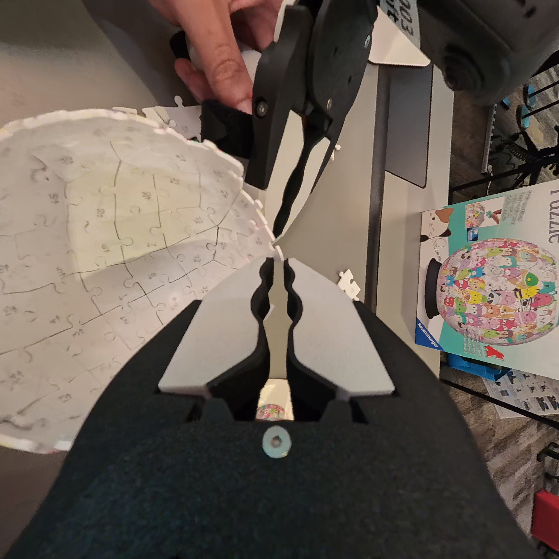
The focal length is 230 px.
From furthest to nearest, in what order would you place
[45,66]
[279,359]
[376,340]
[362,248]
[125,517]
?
[362,248] > [279,359] > [45,66] > [376,340] > [125,517]

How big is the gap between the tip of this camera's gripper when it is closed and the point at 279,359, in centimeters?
12.0

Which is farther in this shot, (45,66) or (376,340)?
(45,66)

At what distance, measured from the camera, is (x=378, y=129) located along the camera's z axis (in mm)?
292

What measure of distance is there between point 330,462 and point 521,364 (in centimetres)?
31.0

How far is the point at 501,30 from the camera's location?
0.274ft

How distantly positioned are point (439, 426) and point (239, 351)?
55 millimetres

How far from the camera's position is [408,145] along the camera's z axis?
32.3cm

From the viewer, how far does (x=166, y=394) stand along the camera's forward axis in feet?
0.202

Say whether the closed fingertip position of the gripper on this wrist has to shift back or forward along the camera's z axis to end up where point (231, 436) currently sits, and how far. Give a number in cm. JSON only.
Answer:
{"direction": "back", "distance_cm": 9.3}

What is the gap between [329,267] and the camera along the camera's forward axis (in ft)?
0.839

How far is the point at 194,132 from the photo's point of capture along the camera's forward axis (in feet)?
0.602

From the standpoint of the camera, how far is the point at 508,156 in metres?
2.014

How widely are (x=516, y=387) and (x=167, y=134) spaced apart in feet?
7.588

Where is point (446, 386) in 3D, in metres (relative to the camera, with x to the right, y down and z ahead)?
(1.152, 0.737, 1.615)

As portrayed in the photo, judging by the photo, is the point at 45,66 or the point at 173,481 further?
the point at 45,66

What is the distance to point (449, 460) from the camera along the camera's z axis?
0.164 feet

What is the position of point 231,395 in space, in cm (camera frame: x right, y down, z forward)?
(-1.4, 3.3, 6.7)

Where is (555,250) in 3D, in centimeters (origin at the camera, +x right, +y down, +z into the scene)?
(26.5, -2.8, 22.5)

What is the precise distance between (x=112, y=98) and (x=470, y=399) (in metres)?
2.529

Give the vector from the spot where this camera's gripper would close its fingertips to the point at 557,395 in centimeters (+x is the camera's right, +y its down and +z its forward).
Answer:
(167.2, 70.9, 126.6)

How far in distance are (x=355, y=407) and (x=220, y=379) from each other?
3.7cm

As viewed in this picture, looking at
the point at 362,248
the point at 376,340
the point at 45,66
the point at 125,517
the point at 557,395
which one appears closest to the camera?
the point at 125,517

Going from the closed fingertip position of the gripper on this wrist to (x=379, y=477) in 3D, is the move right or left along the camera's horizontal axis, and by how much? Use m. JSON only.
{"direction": "right", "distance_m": 0.019}

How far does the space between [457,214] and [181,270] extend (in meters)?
0.335

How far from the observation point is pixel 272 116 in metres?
0.108

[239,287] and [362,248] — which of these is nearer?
[239,287]
